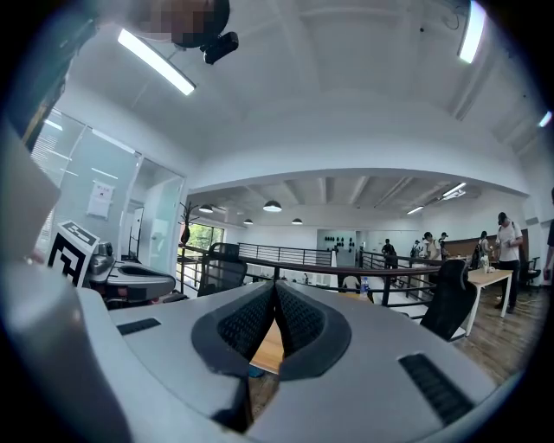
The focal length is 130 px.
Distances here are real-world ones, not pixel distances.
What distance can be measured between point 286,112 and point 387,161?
1962mm

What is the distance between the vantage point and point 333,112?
1722 mm

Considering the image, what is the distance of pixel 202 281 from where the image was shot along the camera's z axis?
46.48 inches

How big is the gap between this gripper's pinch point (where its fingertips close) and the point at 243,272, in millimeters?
1226

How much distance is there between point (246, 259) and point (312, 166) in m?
1.548

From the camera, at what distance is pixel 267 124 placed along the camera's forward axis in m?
2.142

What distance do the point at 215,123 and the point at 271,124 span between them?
4.766 ft

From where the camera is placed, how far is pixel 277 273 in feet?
5.119

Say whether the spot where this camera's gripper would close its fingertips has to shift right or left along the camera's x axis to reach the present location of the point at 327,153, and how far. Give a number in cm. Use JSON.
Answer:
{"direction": "right", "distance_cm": 67.5}

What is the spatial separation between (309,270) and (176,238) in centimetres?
250.9

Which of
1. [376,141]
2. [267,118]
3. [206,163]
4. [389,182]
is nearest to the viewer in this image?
[376,141]

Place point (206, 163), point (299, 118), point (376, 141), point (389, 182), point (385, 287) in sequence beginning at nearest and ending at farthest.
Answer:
point (385, 287), point (376, 141), point (299, 118), point (206, 163), point (389, 182)

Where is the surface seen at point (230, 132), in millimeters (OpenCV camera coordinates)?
(-1055, -1906, 2491)

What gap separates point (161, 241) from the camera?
205.0 centimetres

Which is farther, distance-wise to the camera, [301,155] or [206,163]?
[206,163]

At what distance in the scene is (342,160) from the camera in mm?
1508

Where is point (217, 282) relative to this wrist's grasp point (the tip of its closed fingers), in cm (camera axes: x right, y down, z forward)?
(-60.3, 59.1, 106.1)

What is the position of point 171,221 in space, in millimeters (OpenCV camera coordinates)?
(-2163, 66, 2218)

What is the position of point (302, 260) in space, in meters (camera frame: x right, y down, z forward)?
(1.281, 2.238, 6.658)

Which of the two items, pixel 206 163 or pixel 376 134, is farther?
pixel 206 163

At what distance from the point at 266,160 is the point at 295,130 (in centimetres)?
71.7

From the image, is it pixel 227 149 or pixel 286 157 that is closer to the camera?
pixel 286 157

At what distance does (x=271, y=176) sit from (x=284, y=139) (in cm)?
68.0

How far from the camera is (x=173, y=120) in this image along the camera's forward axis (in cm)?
188.3

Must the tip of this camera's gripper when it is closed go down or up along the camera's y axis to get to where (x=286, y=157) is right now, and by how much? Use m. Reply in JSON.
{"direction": "up", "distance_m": 0.950}

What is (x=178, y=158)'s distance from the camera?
2.175 meters

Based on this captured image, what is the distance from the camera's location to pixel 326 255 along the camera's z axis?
6.294m
